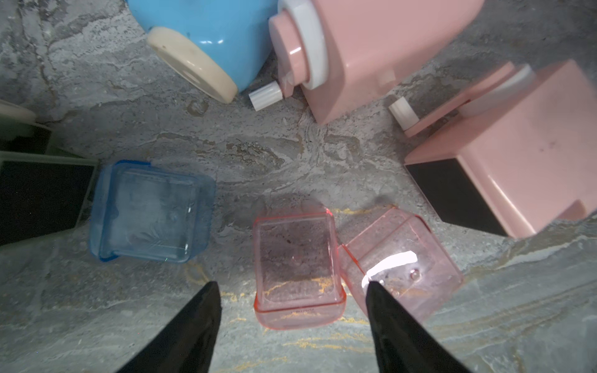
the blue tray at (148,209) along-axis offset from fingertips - 36 mm
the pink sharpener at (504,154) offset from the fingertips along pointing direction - 28 mm
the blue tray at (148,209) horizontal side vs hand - left
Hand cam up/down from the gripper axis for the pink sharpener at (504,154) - up
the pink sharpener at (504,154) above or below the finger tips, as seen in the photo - above
